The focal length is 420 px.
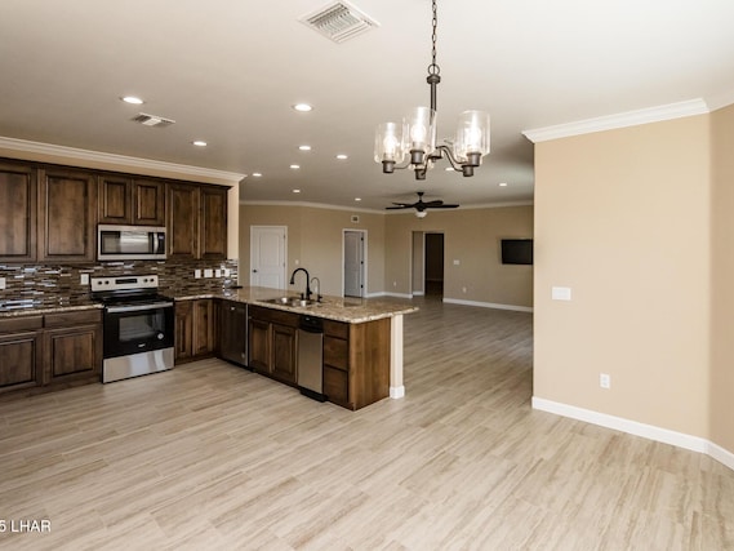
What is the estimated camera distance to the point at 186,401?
4.18 metres

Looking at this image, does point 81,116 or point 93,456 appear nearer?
point 93,456

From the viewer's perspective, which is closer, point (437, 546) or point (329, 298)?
point (437, 546)

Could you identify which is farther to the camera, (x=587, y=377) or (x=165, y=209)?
(x=165, y=209)

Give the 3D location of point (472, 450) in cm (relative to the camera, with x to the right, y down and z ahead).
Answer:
(82, 135, 320)

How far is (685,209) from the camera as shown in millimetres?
3226

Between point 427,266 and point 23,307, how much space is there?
12.6 metres

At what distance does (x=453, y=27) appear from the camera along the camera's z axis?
7.00ft

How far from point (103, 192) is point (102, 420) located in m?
2.61

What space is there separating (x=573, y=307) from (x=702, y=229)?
1133mm

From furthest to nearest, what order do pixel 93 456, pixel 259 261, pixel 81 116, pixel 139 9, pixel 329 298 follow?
pixel 259 261 → pixel 329 298 → pixel 81 116 → pixel 93 456 → pixel 139 9

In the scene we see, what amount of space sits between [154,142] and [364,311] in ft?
9.55

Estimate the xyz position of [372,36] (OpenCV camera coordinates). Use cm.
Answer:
(3, -129, 225)

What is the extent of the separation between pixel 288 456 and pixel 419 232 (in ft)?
34.7

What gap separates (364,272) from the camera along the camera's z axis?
1217 centimetres

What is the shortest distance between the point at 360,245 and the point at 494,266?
12.8ft

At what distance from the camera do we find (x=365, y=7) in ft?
6.45

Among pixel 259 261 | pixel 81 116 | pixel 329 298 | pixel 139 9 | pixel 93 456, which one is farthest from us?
pixel 259 261

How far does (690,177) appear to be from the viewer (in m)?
3.19

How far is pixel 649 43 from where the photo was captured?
7.42 ft

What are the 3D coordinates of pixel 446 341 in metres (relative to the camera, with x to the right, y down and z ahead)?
(1.34, 1.10, 6.93)

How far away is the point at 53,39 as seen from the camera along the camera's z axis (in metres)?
2.33

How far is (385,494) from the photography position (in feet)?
8.60
